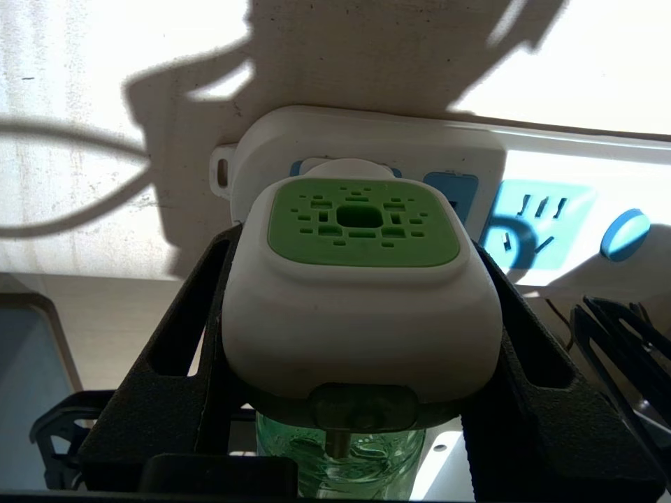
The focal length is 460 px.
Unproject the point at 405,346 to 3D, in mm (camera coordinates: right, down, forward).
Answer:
(11, 16, 76)

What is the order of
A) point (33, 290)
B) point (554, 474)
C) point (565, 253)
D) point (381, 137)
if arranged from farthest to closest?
point (33, 290) > point (565, 253) > point (381, 137) > point (554, 474)

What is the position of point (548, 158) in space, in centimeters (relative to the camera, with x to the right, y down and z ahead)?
(6.4, -2.8, 14.2)

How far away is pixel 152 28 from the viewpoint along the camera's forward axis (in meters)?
0.135

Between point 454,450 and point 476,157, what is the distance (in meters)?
0.316

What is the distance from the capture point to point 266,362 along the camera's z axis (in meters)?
0.077

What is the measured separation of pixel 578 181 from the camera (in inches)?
5.81

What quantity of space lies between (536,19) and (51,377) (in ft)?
4.716

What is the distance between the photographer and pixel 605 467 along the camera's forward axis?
6.6 centimetres

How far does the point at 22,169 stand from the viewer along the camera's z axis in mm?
159

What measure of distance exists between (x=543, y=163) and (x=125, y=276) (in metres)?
0.169

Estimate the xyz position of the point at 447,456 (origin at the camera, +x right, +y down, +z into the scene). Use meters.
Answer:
(0.095, 0.175, 0.389)

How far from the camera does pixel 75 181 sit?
16.3 cm

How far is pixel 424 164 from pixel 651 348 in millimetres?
101

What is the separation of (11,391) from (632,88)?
131.6 centimetres

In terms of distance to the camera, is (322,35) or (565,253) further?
(565,253)

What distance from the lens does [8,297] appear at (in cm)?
118.3

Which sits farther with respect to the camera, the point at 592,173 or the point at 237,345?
the point at 592,173

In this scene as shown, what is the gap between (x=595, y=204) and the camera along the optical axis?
0.502ft

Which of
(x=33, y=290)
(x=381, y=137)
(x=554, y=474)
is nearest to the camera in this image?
(x=554, y=474)

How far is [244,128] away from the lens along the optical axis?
0.157 m

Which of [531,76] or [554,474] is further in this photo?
[531,76]

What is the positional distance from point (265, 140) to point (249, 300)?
7.0 centimetres
